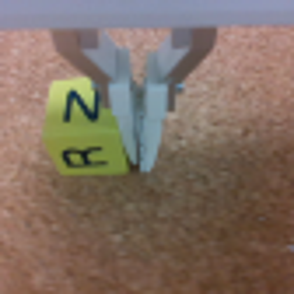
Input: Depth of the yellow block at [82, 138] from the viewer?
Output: The depth is 16 centimeters.
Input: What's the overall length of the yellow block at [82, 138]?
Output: It comes to about 4 centimeters.
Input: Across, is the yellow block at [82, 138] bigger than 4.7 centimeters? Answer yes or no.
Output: no
